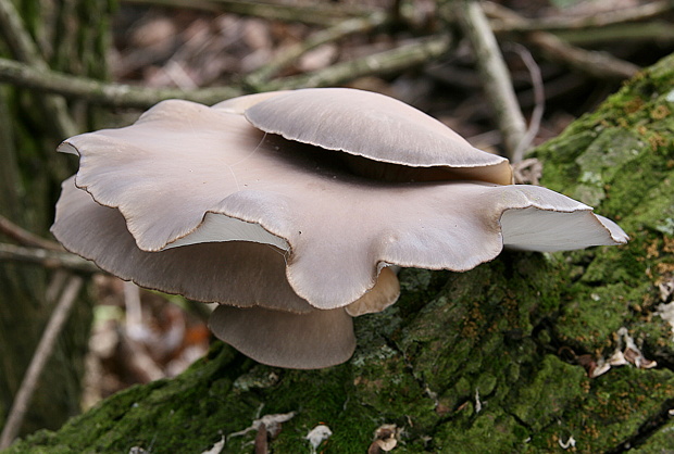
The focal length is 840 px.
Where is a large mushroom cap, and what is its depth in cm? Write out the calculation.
Pixel: (300, 211)
Endpoints: (57, 206), (626, 237)
Size in pixels = √((626 − 57)² + (237 − 206)²) = 570 px
Real size ≈ 17.8 cm
Distance = focal length × real size ÷ size in pixels = 840 × 17.8 ÷ 570 = 26.2 cm
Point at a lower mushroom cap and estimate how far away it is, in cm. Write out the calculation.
Pixel: (175, 263)
Endpoints: (55, 222), (312, 309)
Size in pixels = √((312 − 55)² + (309 − 222)²) = 271 px
Real size ≈ 8.6 cm
Distance = focal length × real size ÷ size in pixels = 840 × 8.6 ÷ 271 = 26.7 cm
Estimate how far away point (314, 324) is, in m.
0.28
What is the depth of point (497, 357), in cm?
29.2
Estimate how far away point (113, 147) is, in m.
0.27
